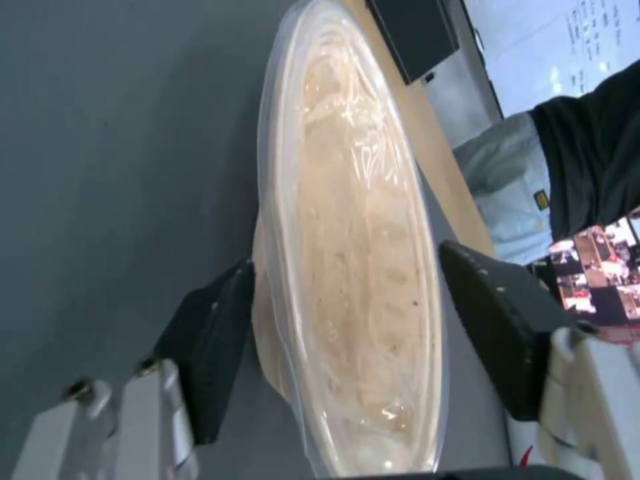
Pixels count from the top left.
Input: Tell me the distance between the camera and point <43, 258>.
Output: approx. 10.2 cm
Input: Estimate depth: point <515, 283>.
Output: approx. 10.5 cm
Input: Compare point <164, 249> with point <330, 28>: which one is closer to the camera?
Output: point <164, 249>
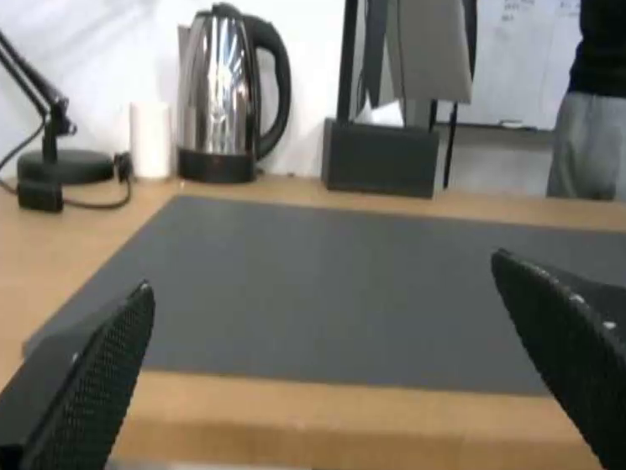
Input: Tell me the distance between the camera and point <370, 348>.
Output: approx. 27.7 cm
Input: Estimate depth: point <91, 66>.
Output: approx. 80.0 cm
Input: Compare point <618, 189> with point <297, 405>: which one is closer to the camera?
Output: point <297, 405>
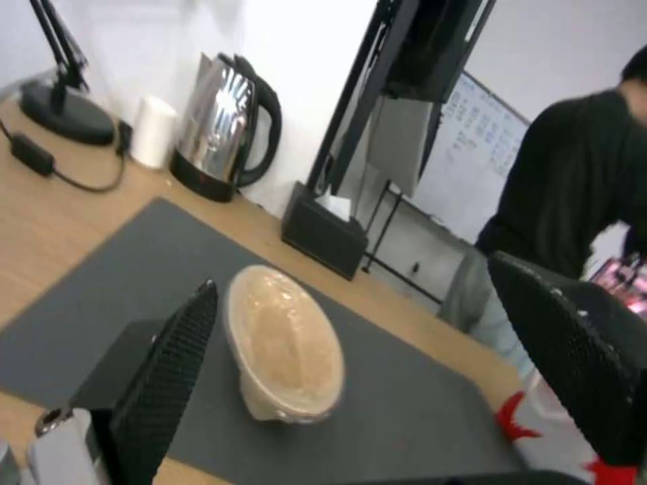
Input: Tell me the distance between the camera and point <190, 85>.
Output: approx. 80.0 cm
Input: Estimate depth: point <629, 329>.
Output: approx. 7.6 cm
Input: Compare point <102, 382> with point <600, 81>: which one is closer to the camera?
Output: point <102, 382>
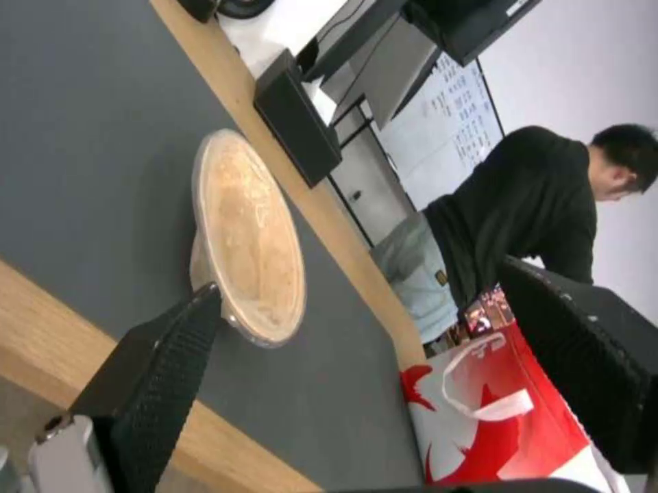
Input: Tell me the distance between the camera and point <218, 170>.
Output: approx. 34.7 cm
Input: Estimate depth: point <44, 350>.
Output: approx. 18.9 cm
Input: Compare point <386, 342> with point <384, 90>: which one is closer to the camera?
Output: point <386, 342>
